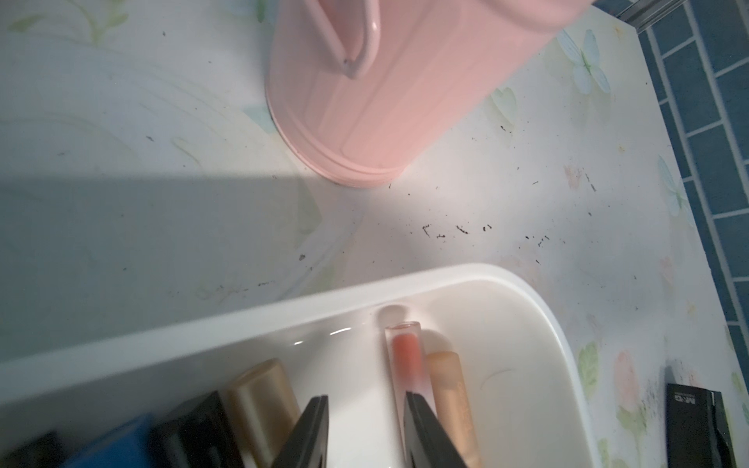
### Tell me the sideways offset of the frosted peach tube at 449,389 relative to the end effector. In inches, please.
Roughly 1.6 in to the right for the frosted peach tube at 449,389.

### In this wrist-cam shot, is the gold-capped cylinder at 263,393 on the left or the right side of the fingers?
Left, I think.

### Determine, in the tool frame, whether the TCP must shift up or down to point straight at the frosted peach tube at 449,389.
In the gripper's own frame, pointing straight at the frosted peach tube at 449,389 requires the gripper to move down.

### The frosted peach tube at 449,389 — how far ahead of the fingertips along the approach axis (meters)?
0.023 m forward.

